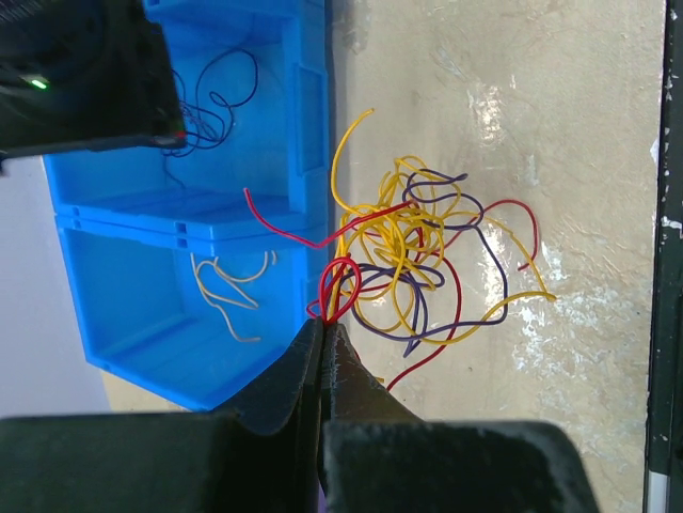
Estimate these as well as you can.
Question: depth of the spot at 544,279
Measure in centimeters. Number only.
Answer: 28.4

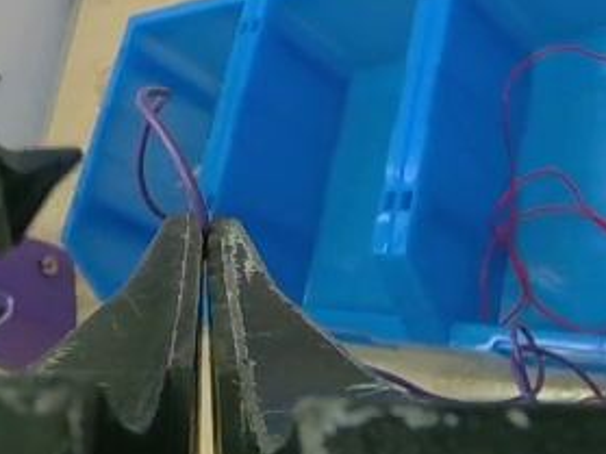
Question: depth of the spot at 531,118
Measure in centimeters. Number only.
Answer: 56.7

